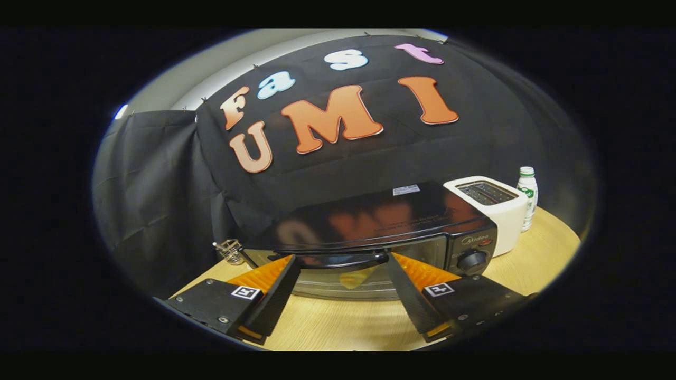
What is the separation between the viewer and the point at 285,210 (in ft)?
3.014

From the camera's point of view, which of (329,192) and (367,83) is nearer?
(367,83)

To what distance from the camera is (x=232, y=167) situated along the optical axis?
89.4 centimetres

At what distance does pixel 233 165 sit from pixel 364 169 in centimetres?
77.6

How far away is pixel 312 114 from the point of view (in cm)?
66.9

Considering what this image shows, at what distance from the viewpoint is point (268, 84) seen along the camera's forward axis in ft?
2.099

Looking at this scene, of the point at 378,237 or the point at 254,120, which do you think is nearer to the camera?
the point at 378,237

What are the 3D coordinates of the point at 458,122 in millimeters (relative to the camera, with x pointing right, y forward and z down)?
(483, 531, -357)

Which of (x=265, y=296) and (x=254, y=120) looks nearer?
(x=265, y=296)

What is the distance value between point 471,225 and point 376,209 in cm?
14.8

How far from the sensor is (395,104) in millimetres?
576

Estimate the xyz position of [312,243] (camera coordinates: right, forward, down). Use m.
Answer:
(-0.035, 0.195, 0.063)

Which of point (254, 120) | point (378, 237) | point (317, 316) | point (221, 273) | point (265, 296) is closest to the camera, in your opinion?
point (265, 296)

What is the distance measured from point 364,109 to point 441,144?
360mm

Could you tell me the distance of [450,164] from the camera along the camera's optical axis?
0.622m

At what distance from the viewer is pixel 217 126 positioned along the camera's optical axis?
31.41 inches

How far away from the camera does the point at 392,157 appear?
0.675 metres

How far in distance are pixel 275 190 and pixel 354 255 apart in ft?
2.690

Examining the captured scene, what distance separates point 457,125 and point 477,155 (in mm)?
179

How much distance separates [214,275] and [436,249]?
26.94 inches

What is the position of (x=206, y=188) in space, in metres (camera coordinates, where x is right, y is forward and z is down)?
(-0.869, 0.850, -0.065)

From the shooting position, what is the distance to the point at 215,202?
0.891 metres

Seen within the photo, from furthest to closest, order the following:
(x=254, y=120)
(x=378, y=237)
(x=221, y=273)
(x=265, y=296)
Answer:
(x=254, y=120) → (x=221, y=273) → (x=378, y=237) → (x=265, y=296)
